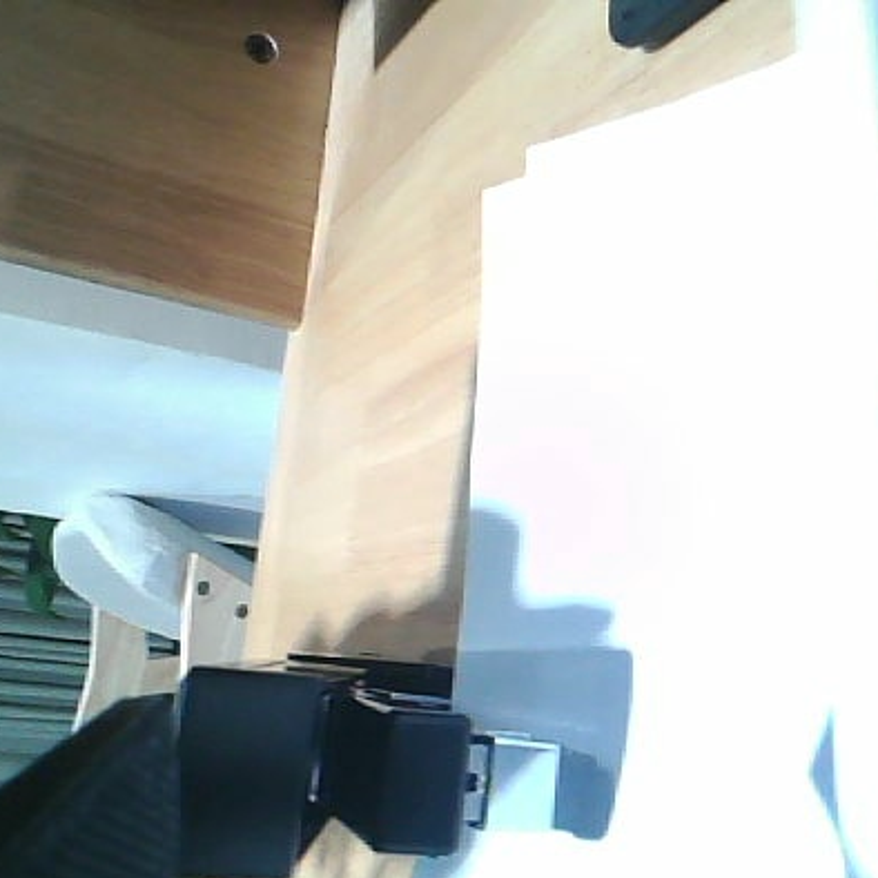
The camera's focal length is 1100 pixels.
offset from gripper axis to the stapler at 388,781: left 0.019 meters, then down 0.029 meters
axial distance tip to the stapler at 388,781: 0.041 meters
